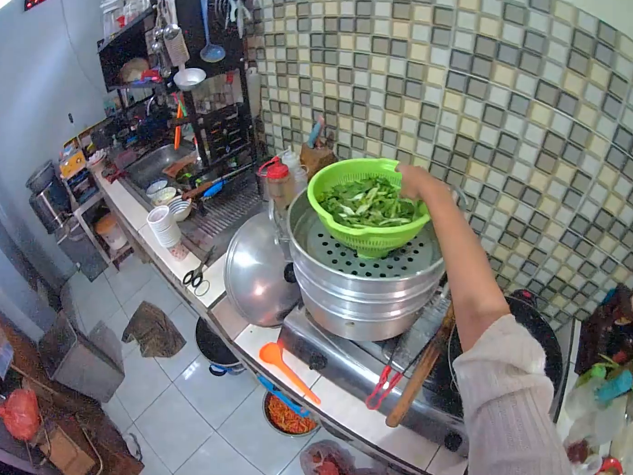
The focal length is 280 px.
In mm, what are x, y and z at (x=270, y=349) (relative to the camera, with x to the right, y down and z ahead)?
(-139, 325, 773)

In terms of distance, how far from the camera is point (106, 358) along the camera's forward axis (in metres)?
1.43

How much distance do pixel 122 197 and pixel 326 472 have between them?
92.87 inches

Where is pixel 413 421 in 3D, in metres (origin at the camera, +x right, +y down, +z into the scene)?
(0.230, 0.448, 0.547)

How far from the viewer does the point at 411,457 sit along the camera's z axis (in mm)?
534

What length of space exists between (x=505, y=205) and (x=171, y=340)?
1.80 meters

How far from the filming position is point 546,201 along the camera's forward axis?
49.9 cm

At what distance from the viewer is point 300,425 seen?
1.13 m

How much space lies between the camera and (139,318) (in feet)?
5.39

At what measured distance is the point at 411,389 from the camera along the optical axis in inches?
22.45

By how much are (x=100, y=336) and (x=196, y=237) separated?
5.391 feet

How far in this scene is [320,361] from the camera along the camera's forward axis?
67.5 centimetres

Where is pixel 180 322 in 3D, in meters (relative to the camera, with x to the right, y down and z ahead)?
(-0.876, 0.523, 1.580)

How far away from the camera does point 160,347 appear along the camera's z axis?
1.46 meters

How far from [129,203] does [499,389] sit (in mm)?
2459

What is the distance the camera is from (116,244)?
1.83 meters

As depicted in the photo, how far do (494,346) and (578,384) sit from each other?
0.63 metres

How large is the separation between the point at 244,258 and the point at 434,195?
1.644ft
